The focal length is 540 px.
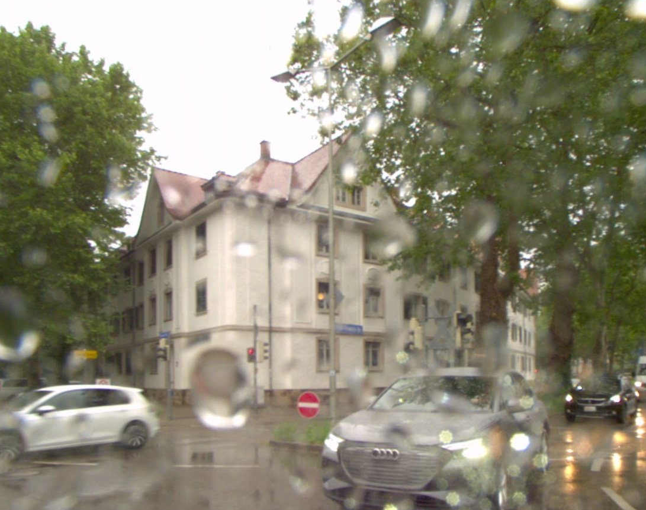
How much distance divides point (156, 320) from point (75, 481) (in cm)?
2356

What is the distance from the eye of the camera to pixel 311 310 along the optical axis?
27285 millimetres

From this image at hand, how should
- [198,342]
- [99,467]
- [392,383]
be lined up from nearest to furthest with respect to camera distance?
[99,467] → [198,342] → [392,383]

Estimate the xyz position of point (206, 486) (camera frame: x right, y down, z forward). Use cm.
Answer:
(-175, 341, 751)

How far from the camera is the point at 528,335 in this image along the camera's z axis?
59272 millimetres

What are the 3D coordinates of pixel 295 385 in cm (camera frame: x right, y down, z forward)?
(-138, 640, 2590)

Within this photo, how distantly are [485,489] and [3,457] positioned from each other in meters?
8.78

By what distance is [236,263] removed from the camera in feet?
84.3

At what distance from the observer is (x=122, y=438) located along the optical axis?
10927mm

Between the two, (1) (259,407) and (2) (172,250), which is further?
(2) (172,250)

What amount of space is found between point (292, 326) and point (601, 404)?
14324 millimetres

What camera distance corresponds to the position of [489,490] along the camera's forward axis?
15.7 feet

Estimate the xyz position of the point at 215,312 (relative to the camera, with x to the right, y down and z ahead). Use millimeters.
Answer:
(-5280, 2845, 26289)

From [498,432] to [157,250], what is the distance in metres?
29.7

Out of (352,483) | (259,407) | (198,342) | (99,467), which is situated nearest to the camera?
(352,483)

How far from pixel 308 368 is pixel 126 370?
17781 mm

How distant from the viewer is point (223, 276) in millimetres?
25966

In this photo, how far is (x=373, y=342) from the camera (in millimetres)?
29577

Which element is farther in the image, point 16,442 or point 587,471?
point 16,442

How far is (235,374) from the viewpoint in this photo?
24483mm

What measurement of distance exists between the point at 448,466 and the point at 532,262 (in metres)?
29.0

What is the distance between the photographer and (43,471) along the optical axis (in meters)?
9.45

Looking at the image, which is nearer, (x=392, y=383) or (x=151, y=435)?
(x=151, y=435)
